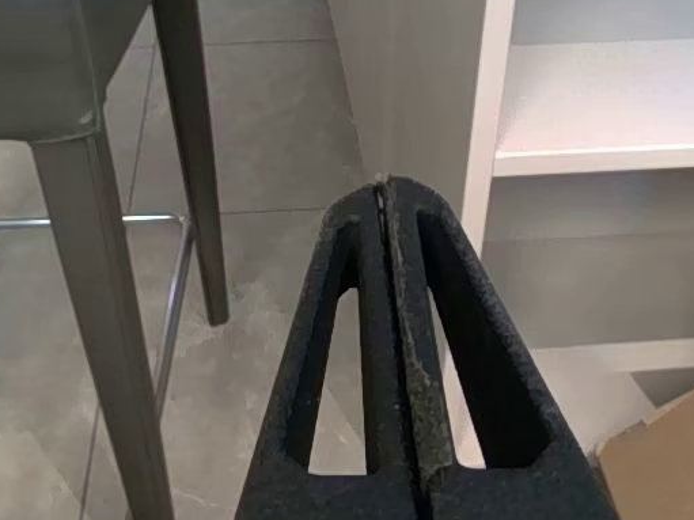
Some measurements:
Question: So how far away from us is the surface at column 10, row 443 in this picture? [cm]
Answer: The camera is 103.6 centimeters from the surface at column 10, row 443.

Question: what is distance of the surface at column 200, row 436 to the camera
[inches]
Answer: About 41.3 inches.

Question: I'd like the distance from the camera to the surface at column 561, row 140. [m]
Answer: Roughly 0.651 meters from the viewpoint.

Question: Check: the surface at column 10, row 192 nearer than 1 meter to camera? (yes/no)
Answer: No

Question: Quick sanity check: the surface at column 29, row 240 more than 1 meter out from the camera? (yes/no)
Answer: Yes

